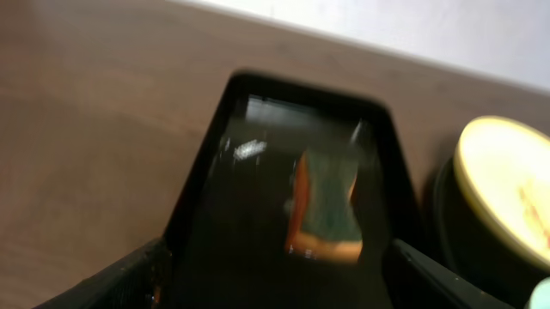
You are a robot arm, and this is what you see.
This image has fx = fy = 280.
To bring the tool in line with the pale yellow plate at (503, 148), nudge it right.
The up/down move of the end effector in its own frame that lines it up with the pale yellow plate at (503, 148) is 68mm down.
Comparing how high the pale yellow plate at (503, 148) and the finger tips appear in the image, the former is higher.
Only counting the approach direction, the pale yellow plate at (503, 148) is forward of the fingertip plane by 233mm.
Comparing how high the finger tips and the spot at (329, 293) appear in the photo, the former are higher.
